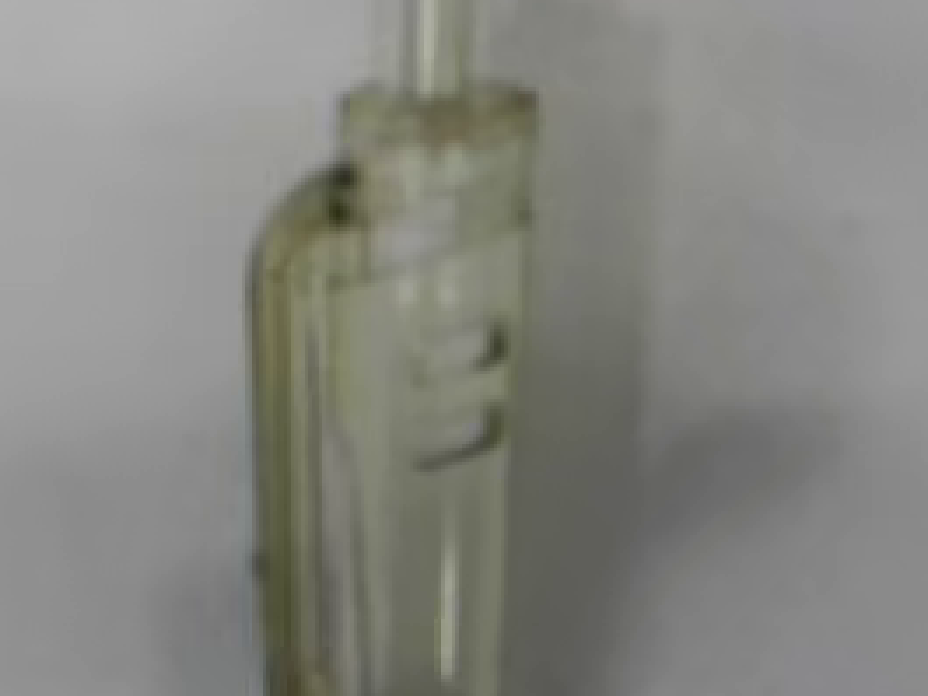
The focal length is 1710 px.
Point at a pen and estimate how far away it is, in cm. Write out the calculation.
Location: (414, 592)
Edge pixels: (265, 643), (500, 656)
Apparent size = √((500 − 265)² + (656 − 643)²) = 235 px
Physical size ≈ 1.4 cm
Depth = focal length × physical size / apparent size = 1710 × 1.4 / 235 = 10.2 cm
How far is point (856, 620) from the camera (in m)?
0.121
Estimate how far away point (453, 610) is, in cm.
9.9
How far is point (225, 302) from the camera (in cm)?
11.9
